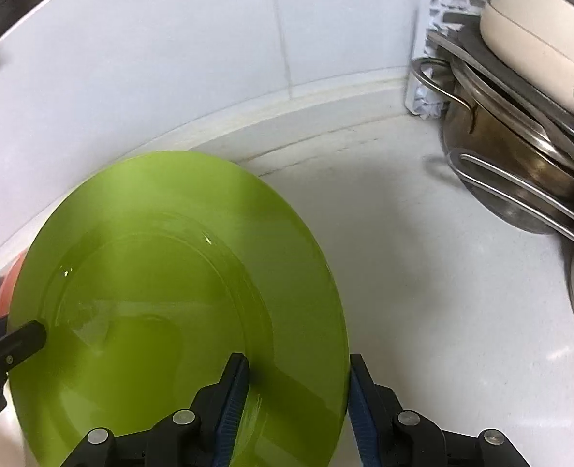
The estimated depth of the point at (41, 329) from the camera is 130 millimeters.
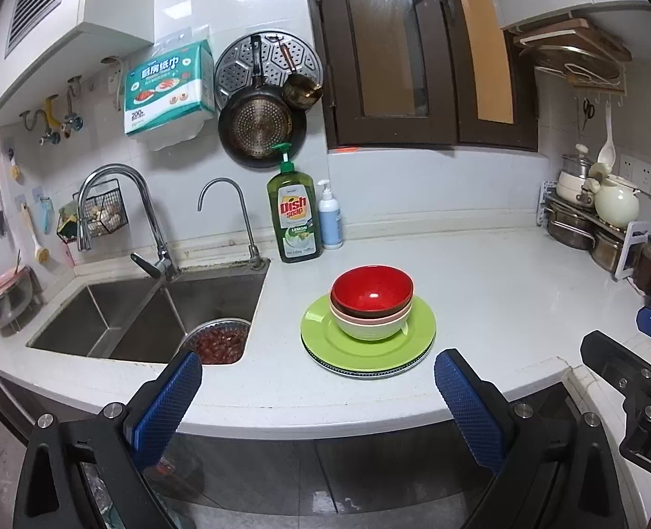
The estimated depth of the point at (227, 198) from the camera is 743 millimeters.
